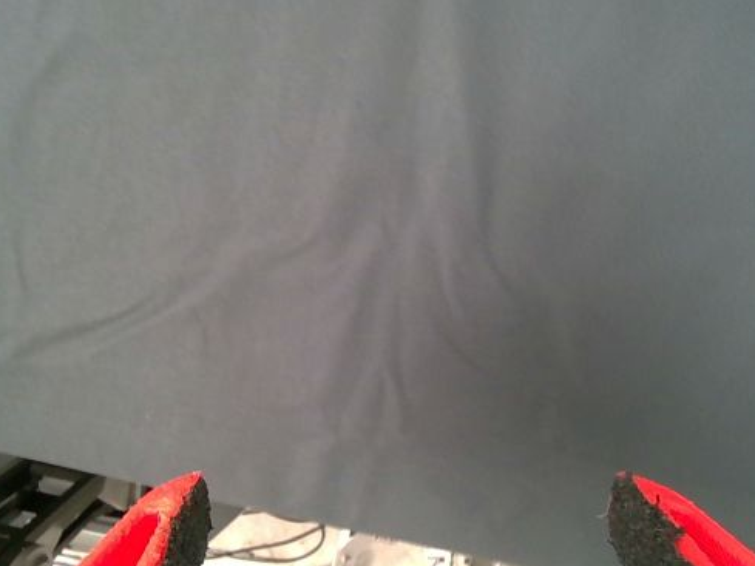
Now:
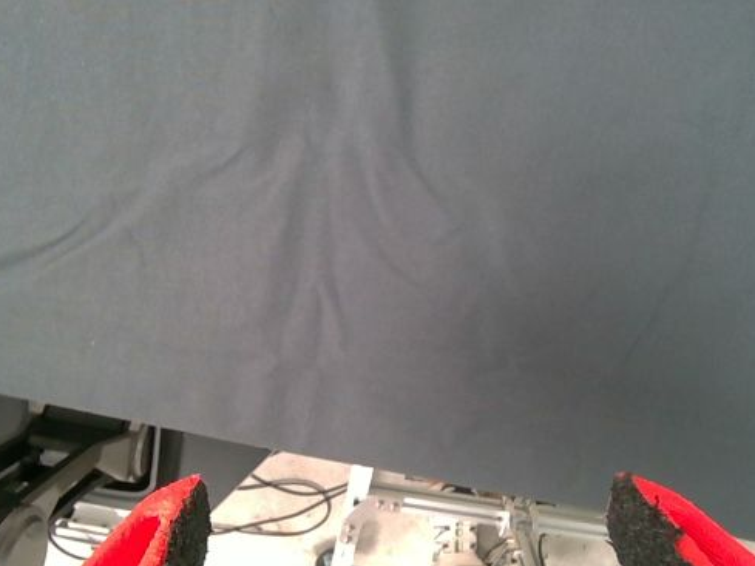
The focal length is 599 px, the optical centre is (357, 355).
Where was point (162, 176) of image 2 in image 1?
[234, 258]
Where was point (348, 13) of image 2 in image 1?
[436, 109]
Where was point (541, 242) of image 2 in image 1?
[609, 336]
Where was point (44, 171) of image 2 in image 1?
[112, 248]
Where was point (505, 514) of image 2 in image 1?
hidden
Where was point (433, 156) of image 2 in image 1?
[509, 250]
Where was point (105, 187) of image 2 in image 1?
[174, 266]
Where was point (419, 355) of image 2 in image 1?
[478, 440]
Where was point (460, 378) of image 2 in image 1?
[518, 463]
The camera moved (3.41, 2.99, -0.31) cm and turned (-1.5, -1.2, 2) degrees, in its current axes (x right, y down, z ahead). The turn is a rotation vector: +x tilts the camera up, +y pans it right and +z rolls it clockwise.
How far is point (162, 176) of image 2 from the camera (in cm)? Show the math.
Same point in image 1: (234, 258)
Lens distortion: small
Corrected for the turn = (234, 258) rotated by (1.5, 1.2, -2) degrees = (243, 246)
Disparity in x = 243 − 162 = 81 px
Pixels from centre = 243 − 357 = -114 px
Depth = (focal length × move right − pixels from centre × move ahead) / disparity = (599 × 3.41 − (-114) × (-0.31)) / 81 = (2042.59 − 35.34) / 81 = 2007.25 / 81 = 24.8 cm
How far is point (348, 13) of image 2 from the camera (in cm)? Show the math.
Same point in image 1: (436, 109)
Lens distortion: small
Corrected for the turn = (436, 109) rotated by (1.5, 1.2, -2) degrees = (441, 87)
Disparity in x = 441 − 348 = 93 px
Pixels from centre = 441 − 357 = 84 px
Depth = (focal length × move right − pixels from centre × move ahead) / disparity = (599 × 3.41 − 84 × (-0.31)) / 93 = (2042.59 − (-26.04)) / 93 = 2068.63 / 93 = 22.2 cm
